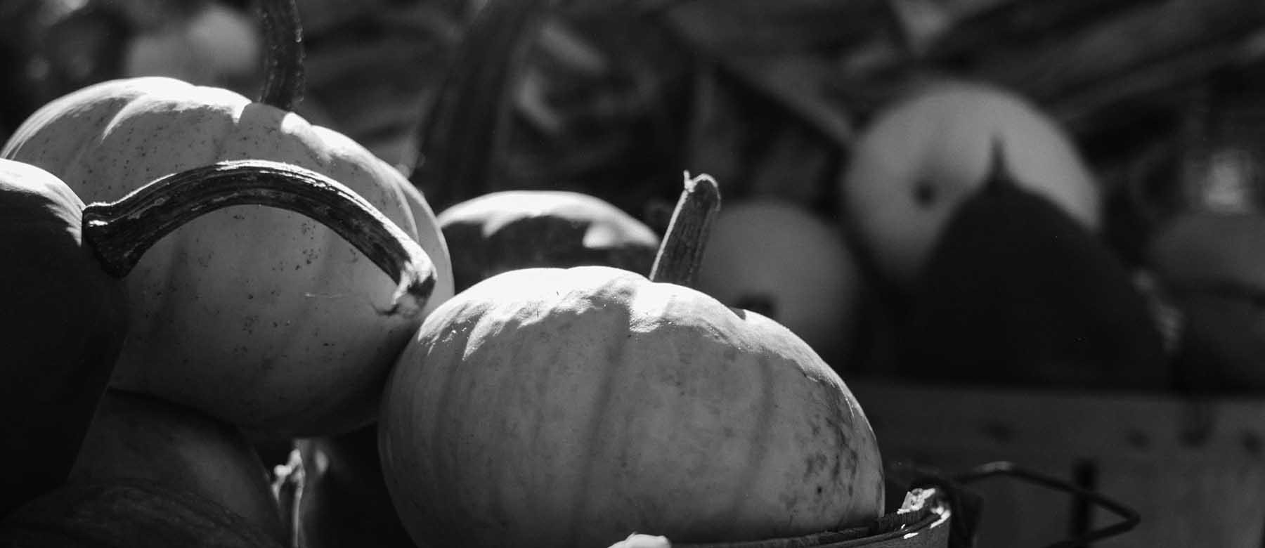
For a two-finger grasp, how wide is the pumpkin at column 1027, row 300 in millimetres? 77 millimetres
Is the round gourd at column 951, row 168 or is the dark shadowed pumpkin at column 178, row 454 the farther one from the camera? The round gourd
